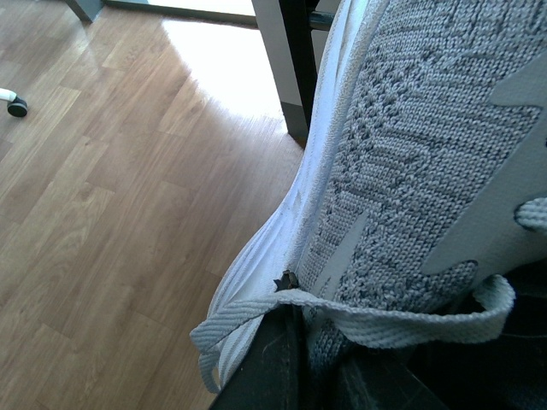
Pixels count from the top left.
- Quick one: the small caster wheel at (14, 104) nearer the lens than the point at (52, 393)?
- nope
- Quick one: the point at (139, 237) nearer the lens than the point at (386, 150)?
- nope
- Quick one: the point at (183, 41) nearer the lens than the point at (442, 246)?
- nope
- Quick one: the point at (86, 43) nearer the lens than the point at (269, 374)?
- nope
- What's the spatial distance between the point at (86, 43) and the small caster wheel at (14, 104)? No need to be exact. Say it as you would aloud.
- twelve inches
